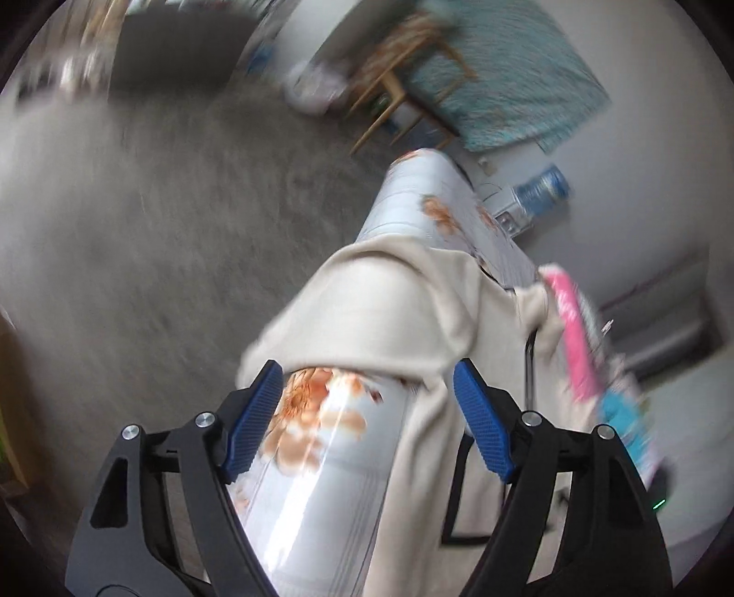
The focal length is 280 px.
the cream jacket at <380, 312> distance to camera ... 26 centimeters.
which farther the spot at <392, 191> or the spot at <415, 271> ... The spot at <392, 191>.
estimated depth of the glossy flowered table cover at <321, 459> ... 17 centimeters.
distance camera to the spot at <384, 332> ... 25 centimeters.
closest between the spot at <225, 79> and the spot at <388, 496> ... The spot at <388, 496>.
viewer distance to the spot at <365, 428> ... 19 centimeters.
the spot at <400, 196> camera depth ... 43 centimeters.
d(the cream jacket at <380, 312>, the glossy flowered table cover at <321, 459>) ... 14 centimeters.
